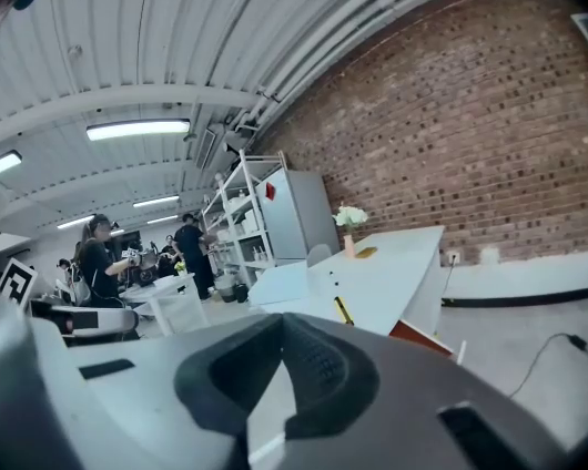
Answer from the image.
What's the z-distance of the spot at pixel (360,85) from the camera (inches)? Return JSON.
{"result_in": 47.6}
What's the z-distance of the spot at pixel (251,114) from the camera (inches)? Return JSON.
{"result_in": 71.7}
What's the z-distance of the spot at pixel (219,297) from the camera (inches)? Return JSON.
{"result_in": 111.0}
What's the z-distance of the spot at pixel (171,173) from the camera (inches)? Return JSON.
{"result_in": 126.6}
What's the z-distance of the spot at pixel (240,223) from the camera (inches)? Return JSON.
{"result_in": 103.8}
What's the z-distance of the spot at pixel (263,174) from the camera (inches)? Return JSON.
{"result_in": 92.6}
